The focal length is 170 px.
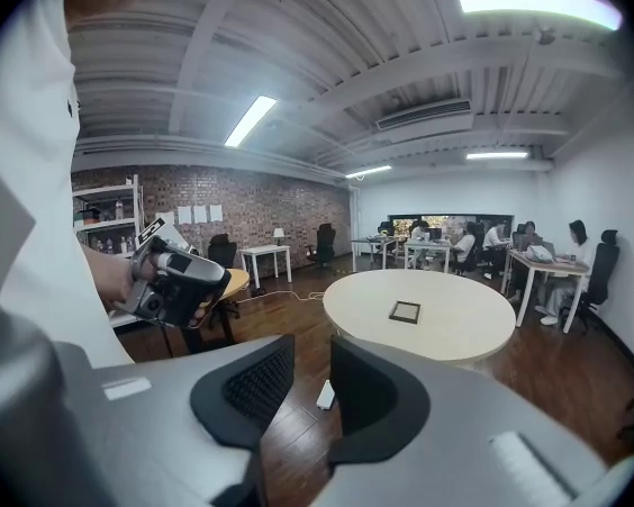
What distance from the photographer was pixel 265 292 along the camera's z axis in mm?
2412

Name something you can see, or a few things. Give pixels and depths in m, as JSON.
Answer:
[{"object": "bench", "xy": [463, 323], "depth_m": 0.452}]

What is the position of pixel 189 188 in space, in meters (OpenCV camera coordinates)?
(-1.782, -0.925, 1.999)

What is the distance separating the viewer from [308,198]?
3.713 meters

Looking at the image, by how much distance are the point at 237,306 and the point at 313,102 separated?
259.5 cm

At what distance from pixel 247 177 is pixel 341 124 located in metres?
1.726

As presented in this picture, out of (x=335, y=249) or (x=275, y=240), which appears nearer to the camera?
(x=275, y=240)

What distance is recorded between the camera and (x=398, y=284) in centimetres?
86.0

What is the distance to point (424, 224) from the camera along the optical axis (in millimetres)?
3360

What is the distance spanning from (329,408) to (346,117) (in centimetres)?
314.8

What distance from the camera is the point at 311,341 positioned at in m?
1.372

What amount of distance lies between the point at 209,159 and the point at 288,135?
121.5cm

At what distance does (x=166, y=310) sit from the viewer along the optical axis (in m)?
0.185

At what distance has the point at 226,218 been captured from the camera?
245.0cm

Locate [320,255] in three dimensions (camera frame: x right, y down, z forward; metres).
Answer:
(0.076, 0.042, 3.283)

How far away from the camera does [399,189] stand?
3940 mm

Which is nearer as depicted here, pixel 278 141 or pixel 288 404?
pixel 288 404

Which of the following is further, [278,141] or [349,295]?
[278,141]
